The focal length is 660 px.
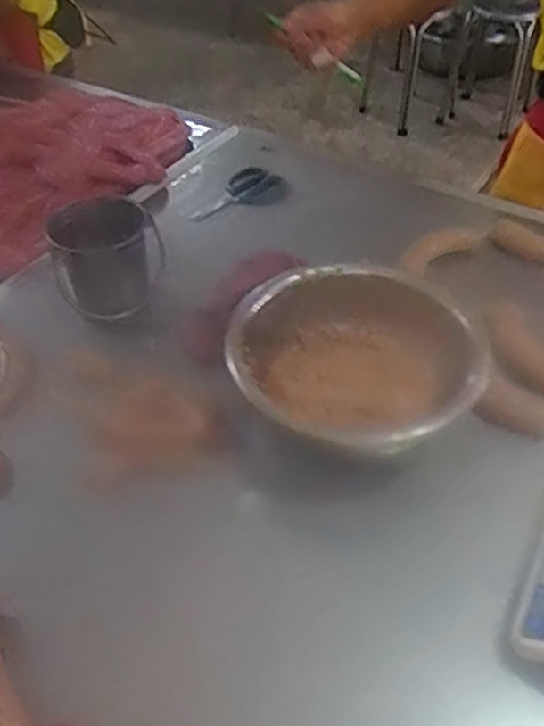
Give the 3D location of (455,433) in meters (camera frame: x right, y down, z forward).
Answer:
(0.207, 0.081, 0.754)

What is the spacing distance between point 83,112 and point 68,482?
0.792 metres

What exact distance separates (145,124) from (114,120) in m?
0.061

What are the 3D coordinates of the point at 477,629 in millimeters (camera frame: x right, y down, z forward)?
(194, 252, 621)

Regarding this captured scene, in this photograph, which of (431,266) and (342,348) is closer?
(342,348)

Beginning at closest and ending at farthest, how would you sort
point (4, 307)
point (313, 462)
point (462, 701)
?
point (462, 701)
point (313, 462)
point (4, 307)

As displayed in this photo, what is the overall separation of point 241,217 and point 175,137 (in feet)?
0.848

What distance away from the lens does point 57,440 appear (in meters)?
0.774

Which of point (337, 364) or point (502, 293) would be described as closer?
point (337, 364)

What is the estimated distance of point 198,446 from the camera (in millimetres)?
736

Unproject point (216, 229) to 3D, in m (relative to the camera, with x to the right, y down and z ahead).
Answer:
(-0.097, -0.230, 1.153)

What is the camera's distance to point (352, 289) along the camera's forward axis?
86.9 centimetres

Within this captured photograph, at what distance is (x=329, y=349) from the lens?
0.835 meters

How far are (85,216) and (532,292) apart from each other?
67.7 centimetres

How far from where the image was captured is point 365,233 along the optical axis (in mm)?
1261

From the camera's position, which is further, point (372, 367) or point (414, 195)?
point (414, 195)

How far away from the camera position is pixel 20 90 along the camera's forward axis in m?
1.785

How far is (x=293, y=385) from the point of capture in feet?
2.565

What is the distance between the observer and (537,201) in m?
1.179

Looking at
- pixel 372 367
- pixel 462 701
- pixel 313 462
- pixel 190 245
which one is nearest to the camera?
pixel 462 701

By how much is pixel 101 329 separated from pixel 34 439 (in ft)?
0.674

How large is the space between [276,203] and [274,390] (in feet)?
1.635

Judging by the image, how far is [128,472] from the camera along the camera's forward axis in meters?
0.725
